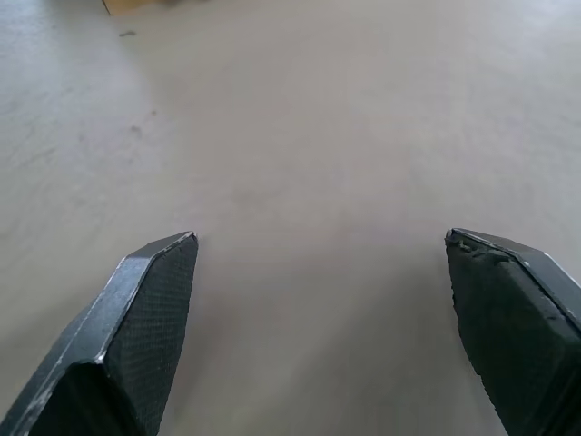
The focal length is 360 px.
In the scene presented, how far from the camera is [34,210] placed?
0.12 meters

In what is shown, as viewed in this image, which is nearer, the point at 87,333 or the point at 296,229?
the point at 87,333

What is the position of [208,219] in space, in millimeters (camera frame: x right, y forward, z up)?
(-25, 113, -1)

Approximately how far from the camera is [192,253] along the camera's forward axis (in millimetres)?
100

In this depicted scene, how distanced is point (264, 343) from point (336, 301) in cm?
2.2

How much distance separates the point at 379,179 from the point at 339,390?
0.07 meters

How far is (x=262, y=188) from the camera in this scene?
0.398 ft

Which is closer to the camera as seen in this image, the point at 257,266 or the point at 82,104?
the point at 257,266

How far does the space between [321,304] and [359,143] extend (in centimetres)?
6.6

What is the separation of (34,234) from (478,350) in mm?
126

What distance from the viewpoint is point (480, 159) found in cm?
12.6

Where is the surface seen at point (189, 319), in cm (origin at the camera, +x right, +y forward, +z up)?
(-2.5, 9.3, -2.7)

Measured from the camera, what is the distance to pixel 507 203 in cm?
11.2

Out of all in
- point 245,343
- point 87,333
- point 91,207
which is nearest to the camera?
point 87,333

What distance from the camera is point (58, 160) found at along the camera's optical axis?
5.19 inches

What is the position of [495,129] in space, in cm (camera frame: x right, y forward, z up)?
(8.0, 13.6, 3.3)

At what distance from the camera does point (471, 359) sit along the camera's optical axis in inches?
3.25

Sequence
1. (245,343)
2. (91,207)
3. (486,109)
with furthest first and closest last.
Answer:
(486,109), (91,207), (245,343)

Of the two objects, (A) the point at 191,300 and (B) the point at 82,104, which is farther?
(B) the point at 82,104

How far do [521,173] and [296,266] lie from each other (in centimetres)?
8.5

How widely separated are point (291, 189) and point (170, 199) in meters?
0.04

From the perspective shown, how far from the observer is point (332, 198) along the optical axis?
0.12m

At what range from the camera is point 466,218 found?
11.0 centimetres
